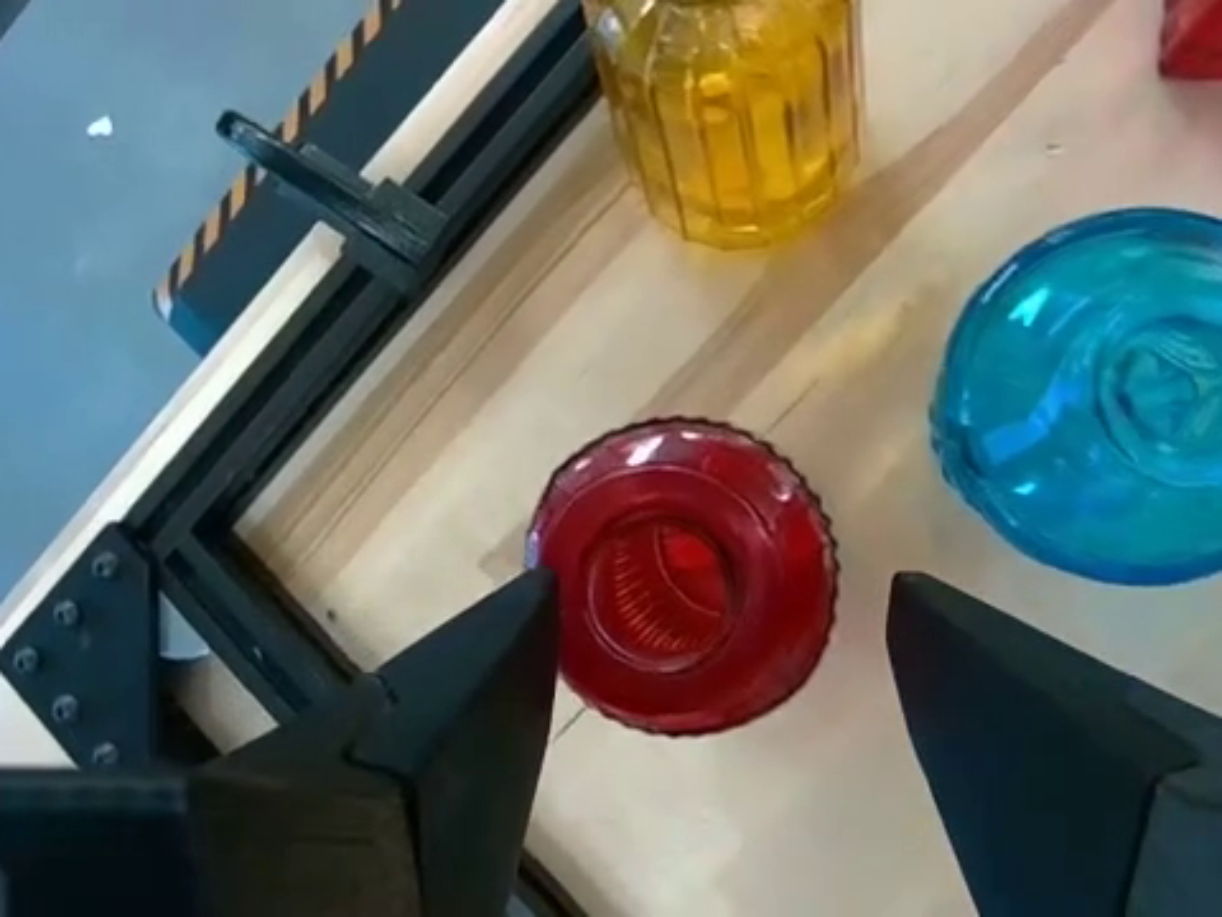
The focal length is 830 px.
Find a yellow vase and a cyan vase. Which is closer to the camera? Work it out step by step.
Yellow vase: at (729, 108), depth ≈ 16.4 cm
Cyan vase: at (1141, 385), depth ≈ 13.7 cm
Comparison: 13.7 < 16.4
Closer to the camera: cyan vase
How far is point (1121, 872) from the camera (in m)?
0.063
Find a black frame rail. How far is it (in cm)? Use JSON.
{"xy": [316, 373], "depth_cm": 24.9}
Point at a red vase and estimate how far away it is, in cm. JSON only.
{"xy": [683, 574], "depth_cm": 10.6}
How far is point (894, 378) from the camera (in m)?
0.233
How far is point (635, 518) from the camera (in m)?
0.106
